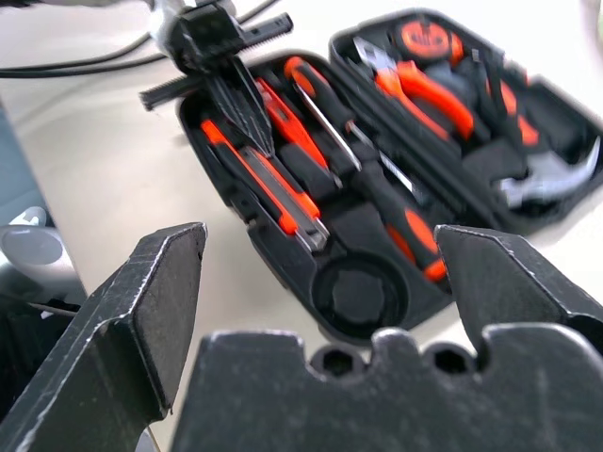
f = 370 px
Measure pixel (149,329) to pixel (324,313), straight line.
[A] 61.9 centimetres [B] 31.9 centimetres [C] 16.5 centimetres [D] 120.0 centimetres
[C] 16.5 centimetres

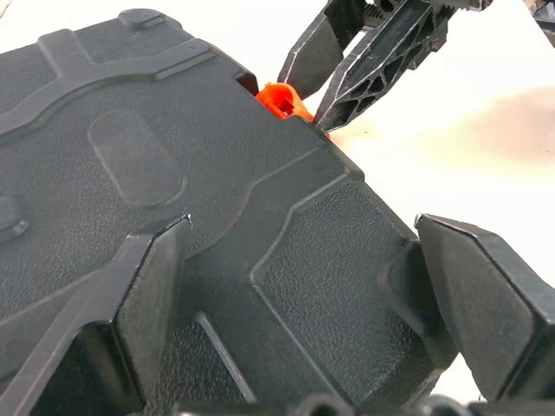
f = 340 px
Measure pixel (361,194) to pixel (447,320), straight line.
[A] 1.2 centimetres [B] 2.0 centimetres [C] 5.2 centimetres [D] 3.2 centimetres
[C] 5.2 centimetres

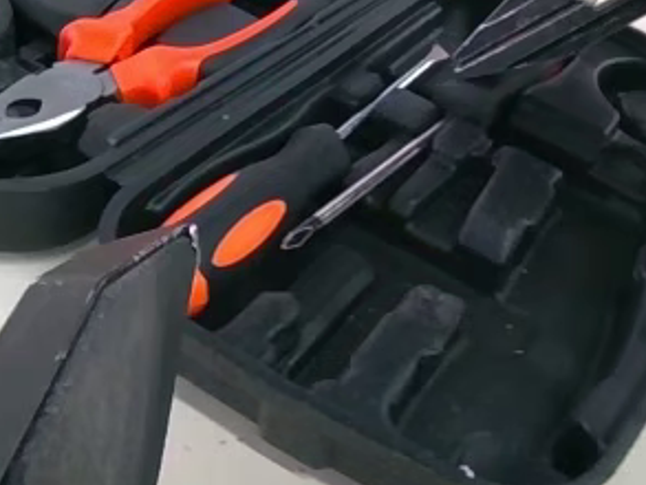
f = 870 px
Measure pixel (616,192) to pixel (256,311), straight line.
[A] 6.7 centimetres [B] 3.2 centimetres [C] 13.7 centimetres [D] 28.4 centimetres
[C] 13.7 centimetres

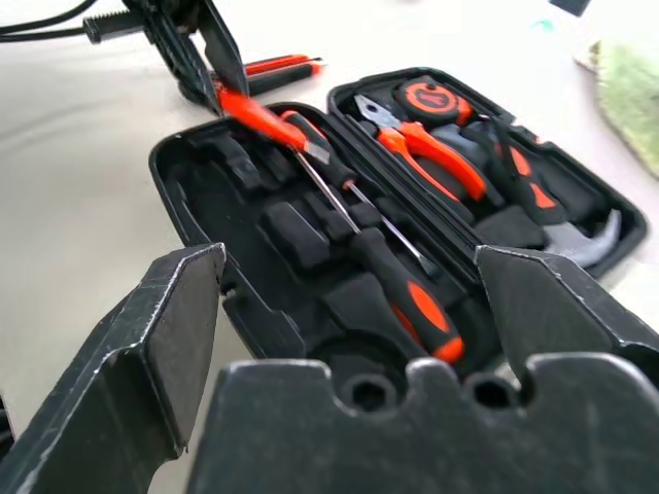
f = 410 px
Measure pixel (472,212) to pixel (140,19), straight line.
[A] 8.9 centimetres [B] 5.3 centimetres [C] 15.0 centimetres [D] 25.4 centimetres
[D] 25.4 centimetres

